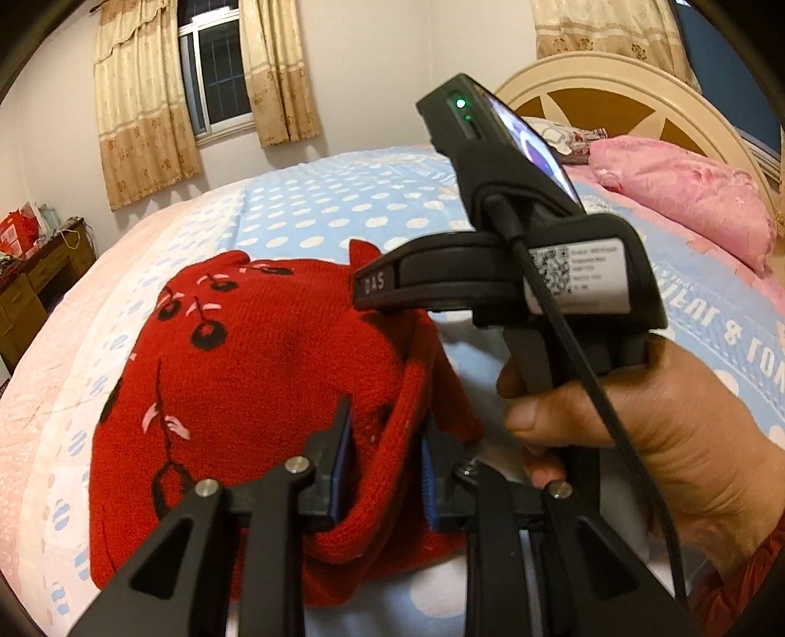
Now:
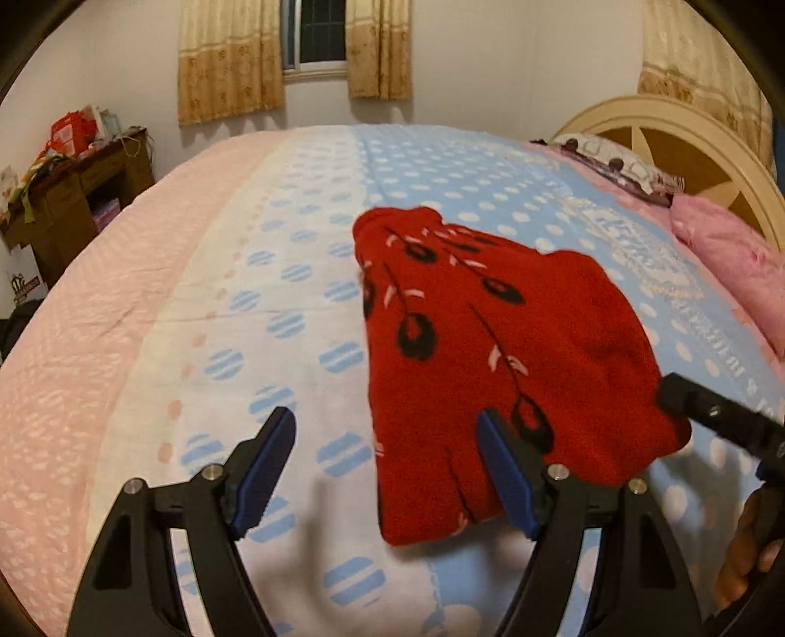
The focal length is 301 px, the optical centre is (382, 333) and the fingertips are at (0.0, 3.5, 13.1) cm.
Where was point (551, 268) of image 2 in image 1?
[322, 282]
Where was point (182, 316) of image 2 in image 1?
[64, 405]
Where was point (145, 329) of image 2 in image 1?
[45, 419]
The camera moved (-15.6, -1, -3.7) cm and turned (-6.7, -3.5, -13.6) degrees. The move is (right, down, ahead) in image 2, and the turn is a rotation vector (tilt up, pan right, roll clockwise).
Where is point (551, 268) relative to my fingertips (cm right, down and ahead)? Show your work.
Match in image 1: (322, 282)
Lens distortion: too large to triangulate
Depth by eye ≈ 19.9 cm
Right of the camera ≈ 12.8 cm
Down from the camera ≈ -5.0 cm
From the fingertips = (right, down, depth) - fingertips = (12.8, -5.0, 19.9) - (0.0, 3.5, 13.1) = (12.8, -8.5, 6.8) cm
Between the fingers? no
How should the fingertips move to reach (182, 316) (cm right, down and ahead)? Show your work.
Match in image 1: (64, 405)
Lens distortion: too large to triangulate
Depth by eye ≈ 23.7 cm
Right of the camera ≈ -18.8 cm
Down from the camera ≈ -1.6 cm
From the fingertips = (right, down, depth) - fingertips = (-18.8, -1.6, 23.7) - (0.0, 3.5, 13.1) = (-18.8, -5.1, 10.6) cm
Between the fingers? no
